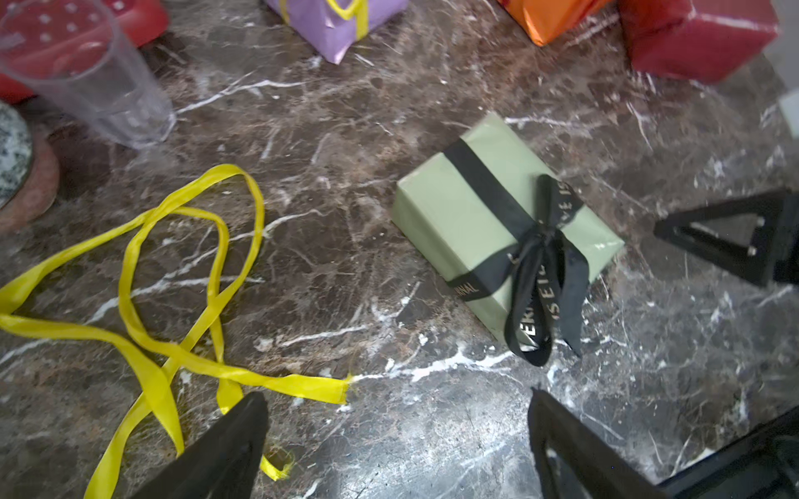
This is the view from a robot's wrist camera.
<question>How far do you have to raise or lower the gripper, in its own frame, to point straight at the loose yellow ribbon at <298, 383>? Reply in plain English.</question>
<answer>In the gripper's frame, the vertical correction needed to align with the loose yellow ribbon at <298, 383> is 125 millimetres down.</answer>
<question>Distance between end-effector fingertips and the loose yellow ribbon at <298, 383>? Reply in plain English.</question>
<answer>From the fingertips, the distance to the loose yellow ribbon at <298, 383> comes to 188 millimetres.</answer>
